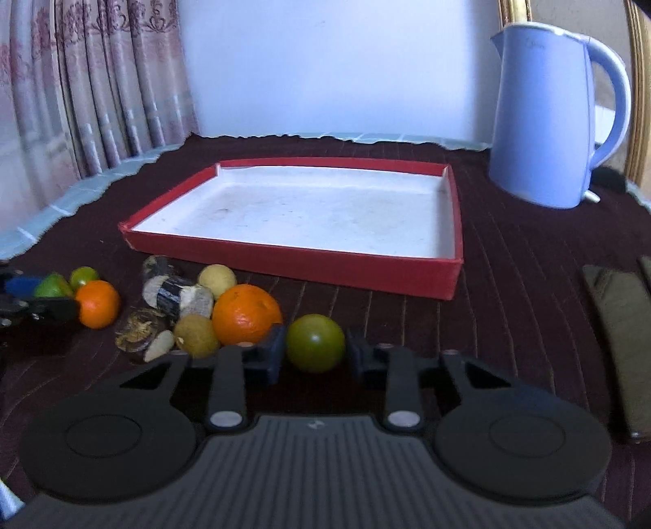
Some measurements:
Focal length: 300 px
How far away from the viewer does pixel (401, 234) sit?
Roughly 26.7 centimetres from the viewpoint.

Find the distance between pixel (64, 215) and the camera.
Around 48.9 centimetres.

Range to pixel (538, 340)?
14.9 centimetres, roughly.

